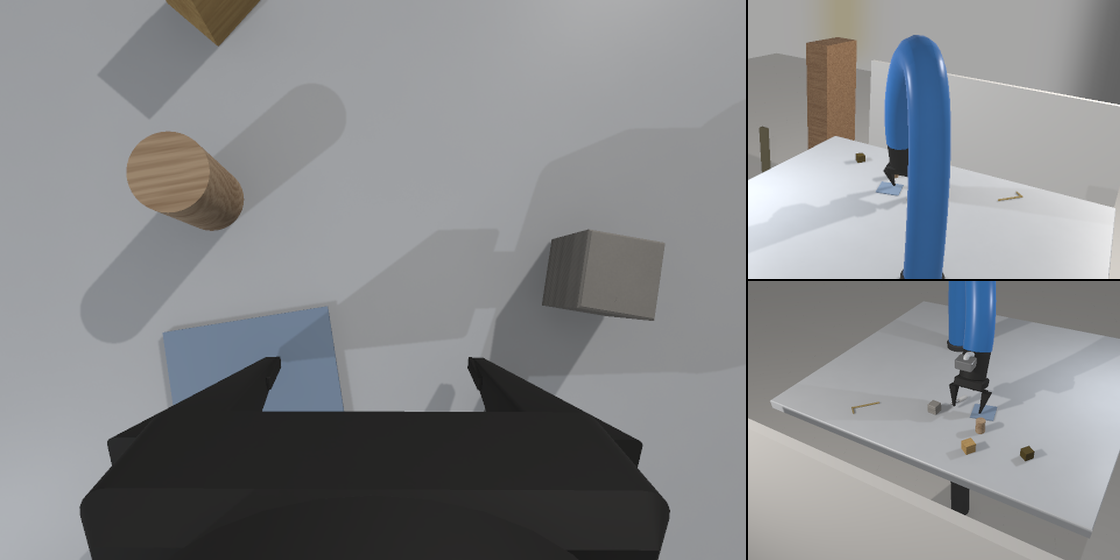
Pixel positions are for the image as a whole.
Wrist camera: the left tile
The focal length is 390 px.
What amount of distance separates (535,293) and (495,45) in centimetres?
10.4

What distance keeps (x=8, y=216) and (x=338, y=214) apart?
129mm

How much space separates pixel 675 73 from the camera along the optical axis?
165mm

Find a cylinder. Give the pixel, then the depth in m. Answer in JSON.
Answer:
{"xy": [183, 183], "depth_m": 0.121}

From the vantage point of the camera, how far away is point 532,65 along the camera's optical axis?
16.3 centimetres

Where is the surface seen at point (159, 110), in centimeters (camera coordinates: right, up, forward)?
(-8.6, 6.8, 15.7)

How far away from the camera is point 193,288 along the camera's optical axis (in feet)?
0.51

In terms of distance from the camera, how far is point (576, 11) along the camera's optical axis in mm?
164

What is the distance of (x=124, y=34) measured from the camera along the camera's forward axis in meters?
0.16

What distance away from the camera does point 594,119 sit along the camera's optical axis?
0.536 feet

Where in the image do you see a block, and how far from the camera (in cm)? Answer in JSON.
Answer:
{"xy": [604, 274], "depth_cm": 13.3}

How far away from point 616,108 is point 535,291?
0.09 m

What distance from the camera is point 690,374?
0.16 meters

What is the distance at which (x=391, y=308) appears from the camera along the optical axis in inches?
6.22

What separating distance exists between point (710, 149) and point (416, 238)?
130mm

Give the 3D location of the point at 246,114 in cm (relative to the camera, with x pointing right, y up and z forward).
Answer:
(-5.1, 6.7, 15.8)
